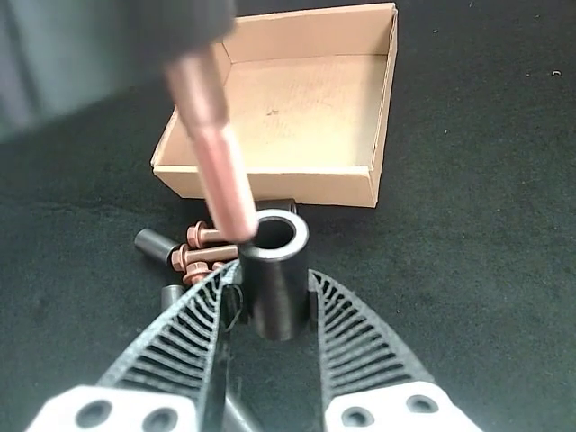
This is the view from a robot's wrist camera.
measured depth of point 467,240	25.1 centimeters
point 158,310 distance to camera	28.1 centimeters
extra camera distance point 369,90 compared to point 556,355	11.6 centimeters
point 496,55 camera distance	31.3 centimeters
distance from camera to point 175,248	28.7 centimeters
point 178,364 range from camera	8.7 centimeters
